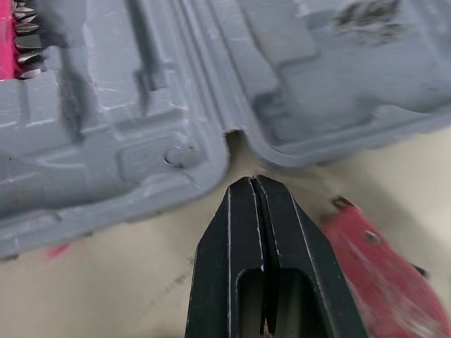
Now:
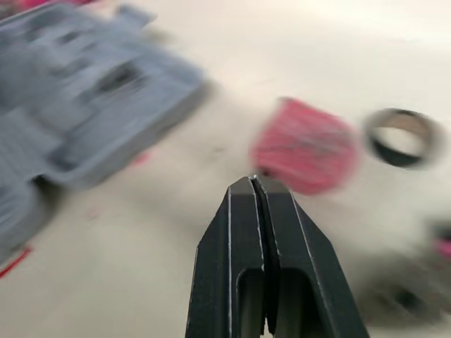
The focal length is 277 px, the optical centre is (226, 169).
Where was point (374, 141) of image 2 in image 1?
out of view
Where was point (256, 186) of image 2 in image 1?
on the gripper
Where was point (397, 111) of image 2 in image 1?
out of view
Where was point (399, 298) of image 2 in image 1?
out of view
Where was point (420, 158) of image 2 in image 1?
out of view
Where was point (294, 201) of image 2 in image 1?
on the gripper
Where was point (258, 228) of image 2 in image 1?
on the gripper
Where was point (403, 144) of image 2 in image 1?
out of view
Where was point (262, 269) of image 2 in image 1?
on the gripper
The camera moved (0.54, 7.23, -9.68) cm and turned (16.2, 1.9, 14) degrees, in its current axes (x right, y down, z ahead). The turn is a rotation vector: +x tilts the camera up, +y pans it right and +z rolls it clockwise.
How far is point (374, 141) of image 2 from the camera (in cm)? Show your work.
Match in image 1: out of view, so can't triangulate
Estimated depth ≈ 19.2 cm
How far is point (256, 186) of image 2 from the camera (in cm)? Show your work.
Match in image 1: it moves with the camera, so can't triangulate
Estimated depth ≈ 8.3 cm
